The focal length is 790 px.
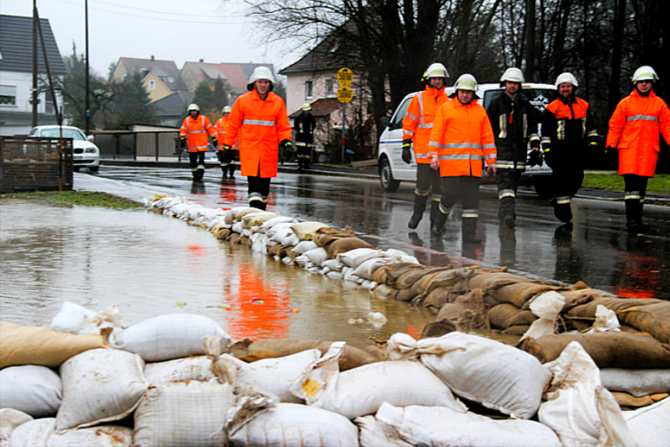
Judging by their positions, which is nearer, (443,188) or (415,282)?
(415,282)

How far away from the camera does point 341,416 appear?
285cm

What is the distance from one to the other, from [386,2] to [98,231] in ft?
58.8

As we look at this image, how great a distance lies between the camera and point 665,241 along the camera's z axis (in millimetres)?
8688

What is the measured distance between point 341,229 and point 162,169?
1891 centimetres

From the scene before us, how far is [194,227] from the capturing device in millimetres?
9438

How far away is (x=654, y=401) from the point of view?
322cm

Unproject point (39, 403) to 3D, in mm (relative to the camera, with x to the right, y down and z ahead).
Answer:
(-1062, 646, 2822)

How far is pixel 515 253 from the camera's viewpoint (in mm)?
7773

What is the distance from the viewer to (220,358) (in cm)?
300

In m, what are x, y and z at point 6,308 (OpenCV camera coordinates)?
(-2.02, 0.52, 4.84)

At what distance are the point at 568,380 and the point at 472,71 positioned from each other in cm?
2524

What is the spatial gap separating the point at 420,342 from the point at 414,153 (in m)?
6.41

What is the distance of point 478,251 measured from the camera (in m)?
7.88

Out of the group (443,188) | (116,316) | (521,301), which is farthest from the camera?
(443,188)

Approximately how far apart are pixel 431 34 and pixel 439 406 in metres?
22.9

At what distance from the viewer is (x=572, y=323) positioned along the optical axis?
13.0ft

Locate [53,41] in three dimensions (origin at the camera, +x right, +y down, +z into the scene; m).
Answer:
(-22.94, -14.78, 63.97)

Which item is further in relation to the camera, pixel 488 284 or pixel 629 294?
pixel 629 294

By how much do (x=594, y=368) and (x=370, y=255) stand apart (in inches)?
122

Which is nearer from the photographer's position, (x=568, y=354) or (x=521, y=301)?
(x=568, y=354)

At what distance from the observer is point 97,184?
54.2 feet

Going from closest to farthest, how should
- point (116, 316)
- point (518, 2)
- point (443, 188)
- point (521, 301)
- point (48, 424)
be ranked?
point (48, 424)
point (116, 316)
point (521, 301)
point (443, 188)
point (518, 2)
